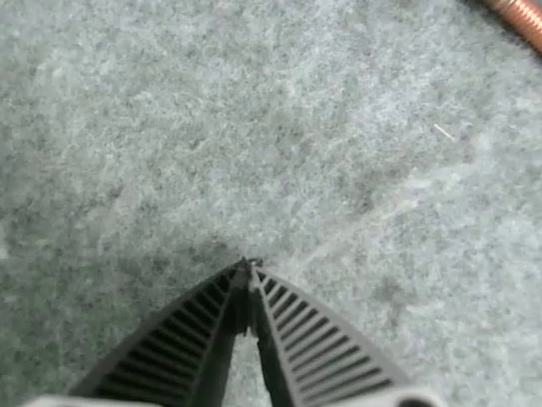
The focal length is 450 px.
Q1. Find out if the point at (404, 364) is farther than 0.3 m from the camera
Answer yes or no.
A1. no

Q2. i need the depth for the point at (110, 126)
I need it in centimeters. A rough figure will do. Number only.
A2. 14

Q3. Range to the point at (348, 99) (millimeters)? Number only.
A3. 138

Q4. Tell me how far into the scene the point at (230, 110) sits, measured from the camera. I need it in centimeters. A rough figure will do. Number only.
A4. 14

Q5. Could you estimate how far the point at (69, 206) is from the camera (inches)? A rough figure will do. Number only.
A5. 5

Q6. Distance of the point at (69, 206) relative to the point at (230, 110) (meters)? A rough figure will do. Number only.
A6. 0.06

